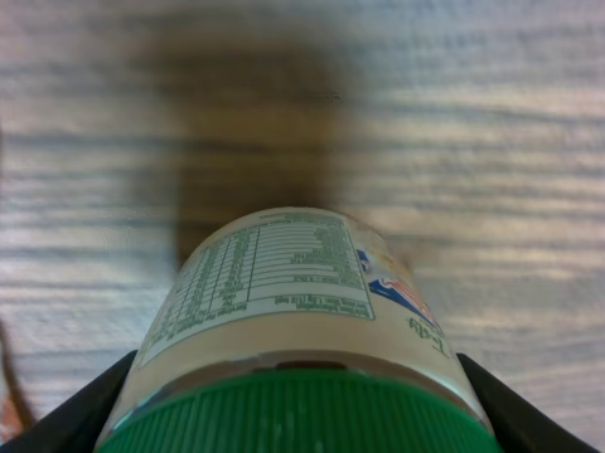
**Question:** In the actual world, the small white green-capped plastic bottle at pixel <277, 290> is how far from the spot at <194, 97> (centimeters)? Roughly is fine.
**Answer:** Approx. 5 centimeters

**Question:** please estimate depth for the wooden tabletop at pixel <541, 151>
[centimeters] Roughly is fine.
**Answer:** Approx. 11 centimeters

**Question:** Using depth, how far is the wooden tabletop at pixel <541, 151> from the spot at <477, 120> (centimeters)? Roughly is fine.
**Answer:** Approx. 2 centimeters

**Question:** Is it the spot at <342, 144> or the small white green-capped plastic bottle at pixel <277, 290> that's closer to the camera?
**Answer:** The small white green-capped plastic bottle at pixel <277, 290>

